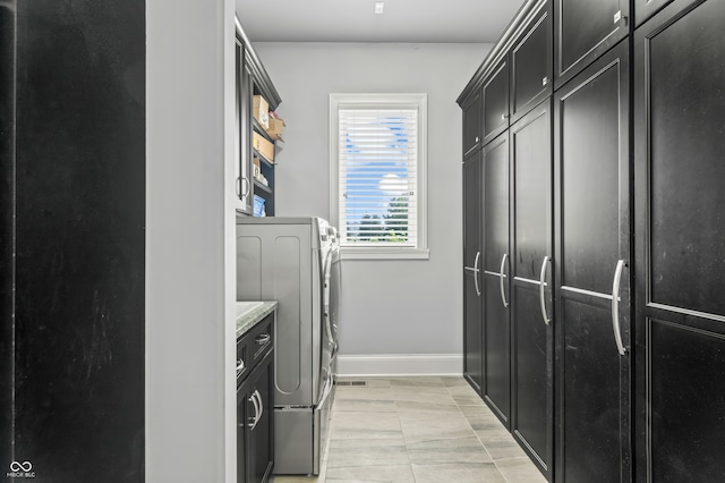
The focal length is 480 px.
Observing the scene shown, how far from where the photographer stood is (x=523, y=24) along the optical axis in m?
2.45

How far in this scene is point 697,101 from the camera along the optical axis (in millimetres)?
1196

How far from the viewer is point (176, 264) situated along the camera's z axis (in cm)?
83

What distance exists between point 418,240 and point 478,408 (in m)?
1.49

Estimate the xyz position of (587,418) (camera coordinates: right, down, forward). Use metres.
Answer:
(0.84, 0.67, 1.80)

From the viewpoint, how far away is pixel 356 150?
4176mm

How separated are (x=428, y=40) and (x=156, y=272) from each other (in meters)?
3.80

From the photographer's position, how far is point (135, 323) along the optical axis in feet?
2.54

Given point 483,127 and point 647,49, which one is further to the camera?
point 483,127

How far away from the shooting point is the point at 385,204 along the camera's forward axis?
419cm

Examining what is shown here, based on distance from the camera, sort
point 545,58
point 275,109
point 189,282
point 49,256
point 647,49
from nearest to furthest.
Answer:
1. point 49,256
2. point 189,282
3. point 647,49
4. point 545,58
5. point 275,109

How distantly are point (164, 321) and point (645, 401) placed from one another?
137 cm

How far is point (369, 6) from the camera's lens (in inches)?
138

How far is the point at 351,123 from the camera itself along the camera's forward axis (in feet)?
13.7

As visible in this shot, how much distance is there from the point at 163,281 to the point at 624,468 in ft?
5.00

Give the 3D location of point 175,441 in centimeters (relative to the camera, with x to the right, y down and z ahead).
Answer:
(-32, 35, 83)

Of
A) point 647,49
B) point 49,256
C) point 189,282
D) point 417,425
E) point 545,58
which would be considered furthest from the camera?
point 417,425

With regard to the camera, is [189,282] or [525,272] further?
[525,272]

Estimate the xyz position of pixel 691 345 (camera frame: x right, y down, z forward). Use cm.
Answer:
(84, 26, 122)

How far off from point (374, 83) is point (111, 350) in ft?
12.4

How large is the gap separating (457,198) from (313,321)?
2.22 metres

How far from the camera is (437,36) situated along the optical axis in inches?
157
